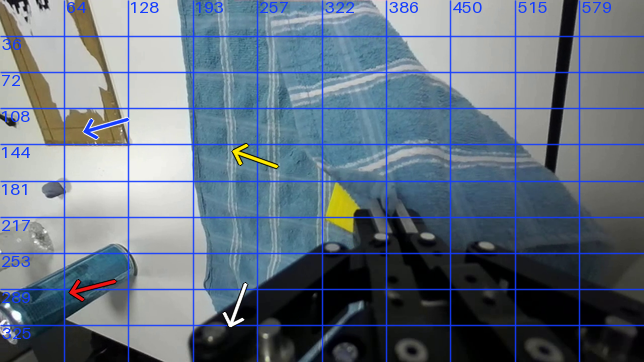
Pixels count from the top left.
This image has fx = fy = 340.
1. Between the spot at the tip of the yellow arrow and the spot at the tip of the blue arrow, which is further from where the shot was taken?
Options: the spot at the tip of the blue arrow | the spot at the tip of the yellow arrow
the spot at the tip of the blue arrow
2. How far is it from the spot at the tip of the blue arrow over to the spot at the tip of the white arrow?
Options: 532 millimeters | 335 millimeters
532 millimeters
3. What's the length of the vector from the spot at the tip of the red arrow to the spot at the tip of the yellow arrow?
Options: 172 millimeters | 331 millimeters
331 millimeters
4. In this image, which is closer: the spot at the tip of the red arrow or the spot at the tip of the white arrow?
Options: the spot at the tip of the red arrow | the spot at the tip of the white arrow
the spot at the tip of the white arrow
